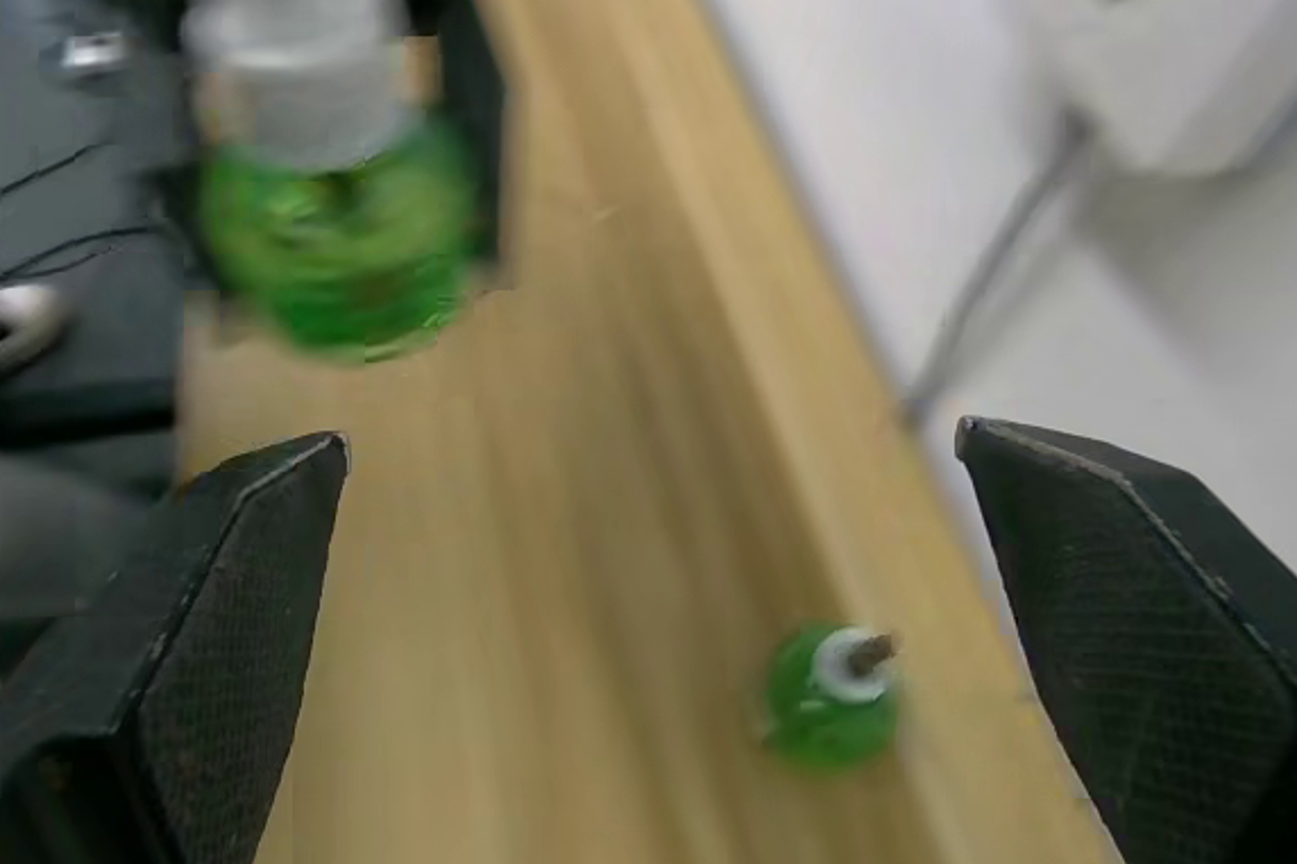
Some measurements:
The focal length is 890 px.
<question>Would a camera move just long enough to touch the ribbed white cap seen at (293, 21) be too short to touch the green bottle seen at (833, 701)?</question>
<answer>yes</answer>
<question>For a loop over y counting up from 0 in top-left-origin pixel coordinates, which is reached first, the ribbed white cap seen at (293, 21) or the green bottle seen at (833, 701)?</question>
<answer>the ribbed white cap</answer>
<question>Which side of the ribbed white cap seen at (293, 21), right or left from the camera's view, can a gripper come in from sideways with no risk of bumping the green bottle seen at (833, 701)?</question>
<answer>left</answer>
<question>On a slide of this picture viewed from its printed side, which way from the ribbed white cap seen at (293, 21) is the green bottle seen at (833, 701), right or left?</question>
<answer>right</answer>
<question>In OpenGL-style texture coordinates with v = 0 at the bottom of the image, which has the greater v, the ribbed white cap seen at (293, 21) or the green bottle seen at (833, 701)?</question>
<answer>the ribbed white cap</answer>
